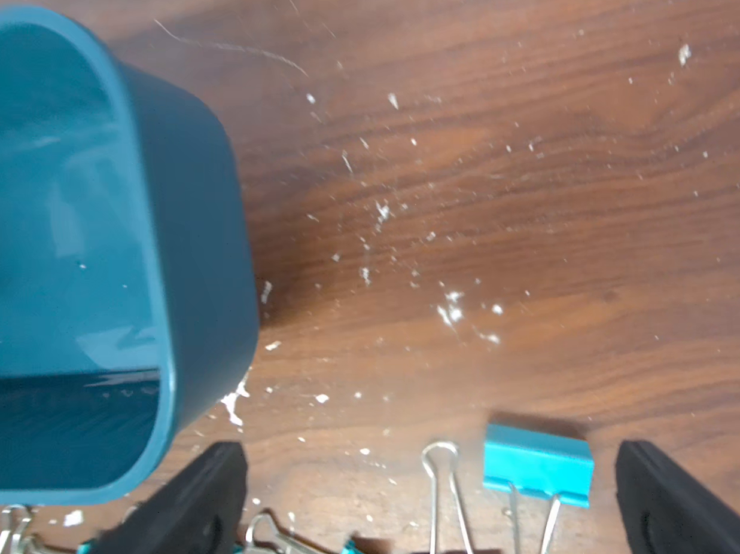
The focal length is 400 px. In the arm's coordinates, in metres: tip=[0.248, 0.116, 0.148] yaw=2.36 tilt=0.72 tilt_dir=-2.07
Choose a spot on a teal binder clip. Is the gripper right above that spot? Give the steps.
Teal binder clip: at (536, 465)
Going straight down, the gripper lands at: (473, 393)
Error right in the picture: about 0.030 m
Error up in the picture: about -0.031 m
Picture right, in the arm's axes = (cos(yaw), sin(yaw)) = (cos(2.36), sin(2.36)) = (-0.710, 0.704)
Picture up, in the arm's axes = (-sin(yaw), cos(yaw)) = (-0.704, -0.710)
Move = error right * picture right + error up * picture up = 0.030 * (-0.710, 0.704) + (-0.031) * (-0.704, -0.710) = (0.001, 0.043) m
New position = tip + move = (0.248, 0.116) + (0.001, 0.043) = (0.249, 0.159) m
Length of the move = sqrt(0.001^2 + 0.043^2) = 0.043 m
Lined up (within 0.02 m)? 0.043 >= 0.02, so no
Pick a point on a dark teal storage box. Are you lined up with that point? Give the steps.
Dark teal storage box: at (30, 188)
Going straight down, the gripper lands at: (473, 393)
Error right in the picture: about -0.245 m
Error up in the picture: about 0.103 m
Picture right, in the arm's axes = (cos(yaw), sin(yaw)) = (cos(2.36), sin(2.36)) = (-0.710, 0.704)
Picture up, in the arm's axes = (-sin(yaw), cos(yaw)) = (-0.704, -0.710)
Move = error right * picture right + error up * picture up = -0.245 * (-0.710, 0.704) + 0.103 * (-0.704, -0.710) = (0.101, -0.246) m
New position = tip + move = (0.248, 0.116) + (0.101, -0.246) = (0.349, -0.130) m
Length of the move = sqrt(0.101^2 + (-0.246)^2) = 0.266 m
Lined up (within 0.02 m)? 0.266 >= 0.02, so no
